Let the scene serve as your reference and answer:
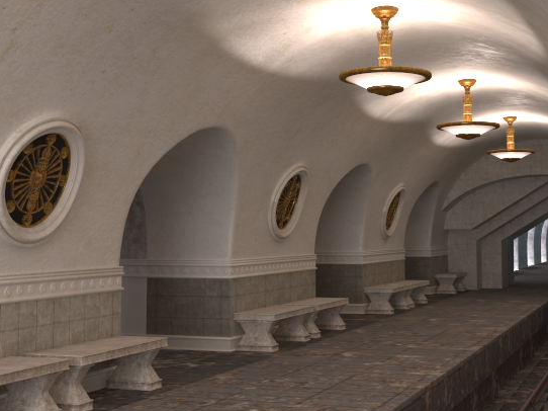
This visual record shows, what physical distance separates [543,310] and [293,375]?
1119 cm

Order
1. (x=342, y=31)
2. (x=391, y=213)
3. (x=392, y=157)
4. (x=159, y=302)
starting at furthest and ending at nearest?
(x=391, y=213) → (x=392, y=157) → (x=159, y=302) → (x=342, y=31)

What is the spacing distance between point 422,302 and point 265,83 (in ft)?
35.2

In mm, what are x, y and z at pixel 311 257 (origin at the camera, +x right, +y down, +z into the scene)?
(644, 873, 15164)

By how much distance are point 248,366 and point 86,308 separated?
7.89 feet

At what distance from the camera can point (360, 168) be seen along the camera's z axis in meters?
16.8

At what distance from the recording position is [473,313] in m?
17.6

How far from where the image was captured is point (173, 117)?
982 centimetres

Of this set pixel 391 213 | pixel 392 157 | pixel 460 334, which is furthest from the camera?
pixel 391 213

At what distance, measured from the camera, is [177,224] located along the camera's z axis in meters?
12.6

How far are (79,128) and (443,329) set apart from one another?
8.26 meters

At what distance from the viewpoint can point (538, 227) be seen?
153 ft

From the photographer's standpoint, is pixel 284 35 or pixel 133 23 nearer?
pixel 133 23

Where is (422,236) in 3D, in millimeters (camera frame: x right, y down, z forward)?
(3894, 811, 23431)

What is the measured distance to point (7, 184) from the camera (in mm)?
8607

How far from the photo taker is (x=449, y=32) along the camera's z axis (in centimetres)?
1064

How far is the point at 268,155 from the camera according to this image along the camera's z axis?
1250cm

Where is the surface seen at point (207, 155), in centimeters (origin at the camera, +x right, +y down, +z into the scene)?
(-86, -66, 1182)

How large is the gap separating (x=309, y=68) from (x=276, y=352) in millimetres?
3792

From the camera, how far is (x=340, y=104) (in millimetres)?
13138

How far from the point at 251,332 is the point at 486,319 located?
5.83m

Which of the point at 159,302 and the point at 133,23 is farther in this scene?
the point at 159,302

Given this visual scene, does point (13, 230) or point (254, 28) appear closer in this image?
point (13, 230)
